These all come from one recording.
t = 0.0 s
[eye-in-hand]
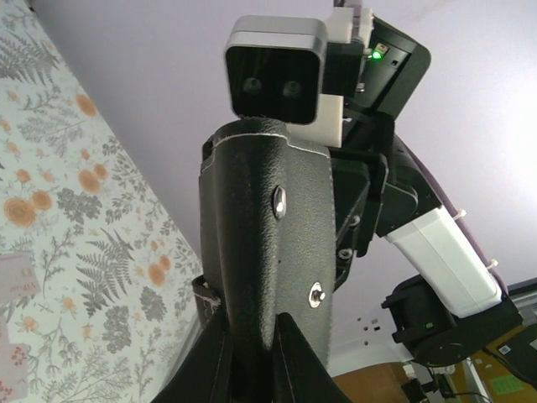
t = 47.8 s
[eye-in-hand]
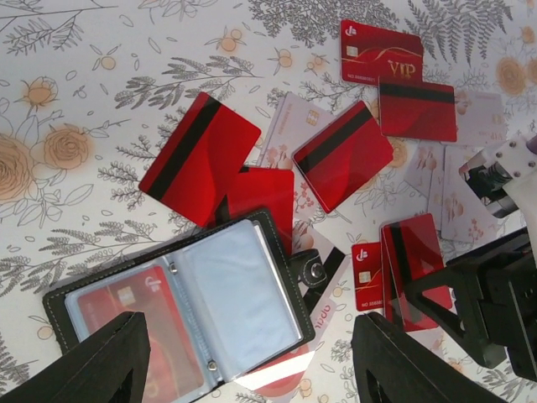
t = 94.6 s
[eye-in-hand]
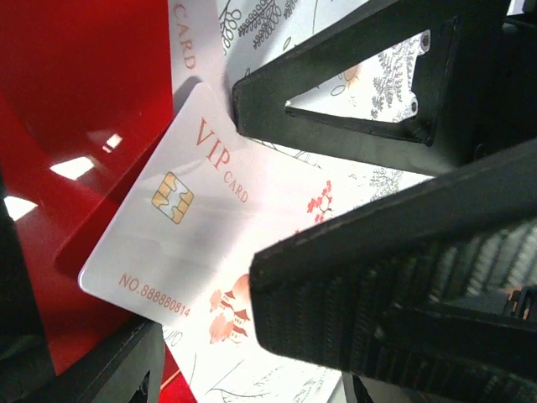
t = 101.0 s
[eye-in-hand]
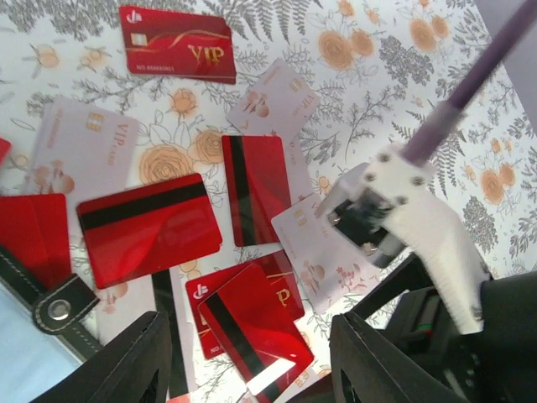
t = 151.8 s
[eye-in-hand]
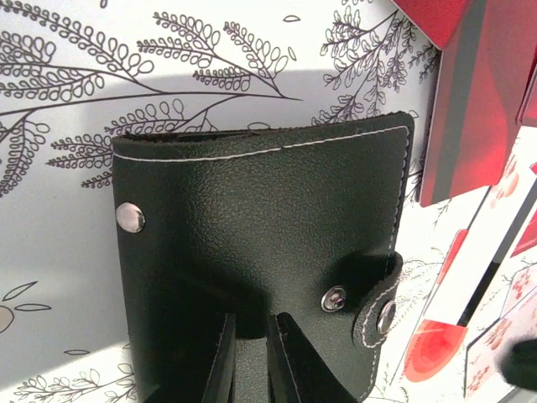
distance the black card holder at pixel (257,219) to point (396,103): 2.6 inches
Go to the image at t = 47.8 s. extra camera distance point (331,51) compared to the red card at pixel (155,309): 3.0 inches
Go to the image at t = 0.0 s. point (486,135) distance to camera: 26.7 inches
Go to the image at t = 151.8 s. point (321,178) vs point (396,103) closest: point (321,178)
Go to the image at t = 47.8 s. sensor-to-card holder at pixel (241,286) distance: 9.9 inches
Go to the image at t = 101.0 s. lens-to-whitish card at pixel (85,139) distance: 8.9 inches
